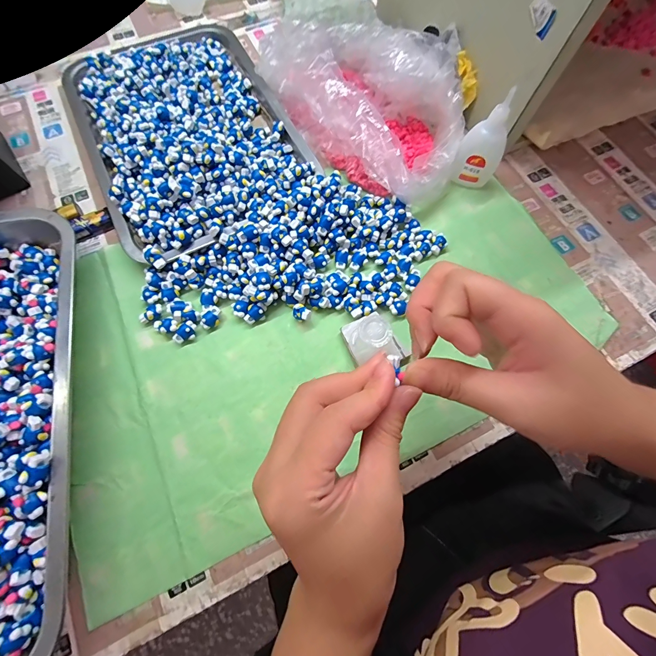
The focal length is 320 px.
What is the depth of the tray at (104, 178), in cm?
35.2
